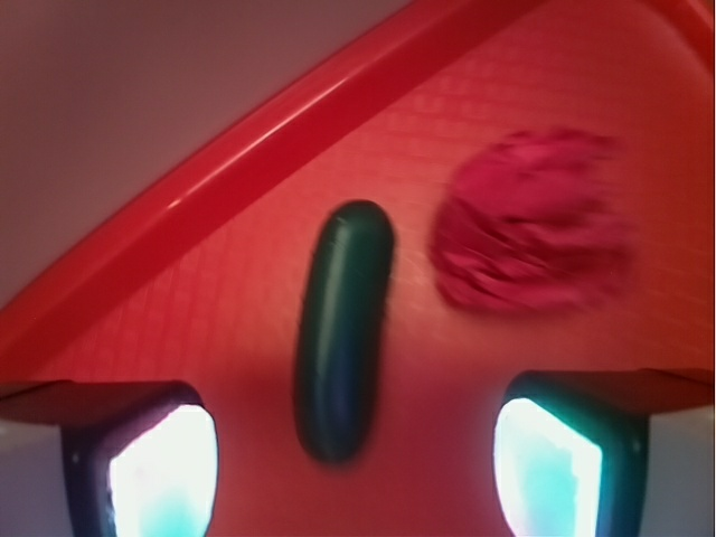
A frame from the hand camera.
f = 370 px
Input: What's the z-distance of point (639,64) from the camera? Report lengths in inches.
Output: approximately 4.9in
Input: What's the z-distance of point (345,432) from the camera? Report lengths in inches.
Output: approximately 4.4in
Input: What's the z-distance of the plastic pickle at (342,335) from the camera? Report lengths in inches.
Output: approximately 4.3in
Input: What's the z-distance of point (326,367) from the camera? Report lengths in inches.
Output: approximately 4.3in
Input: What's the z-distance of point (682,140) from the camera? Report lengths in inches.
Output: approximately 4.8in
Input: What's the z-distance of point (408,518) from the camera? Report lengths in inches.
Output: approximately 4.6in
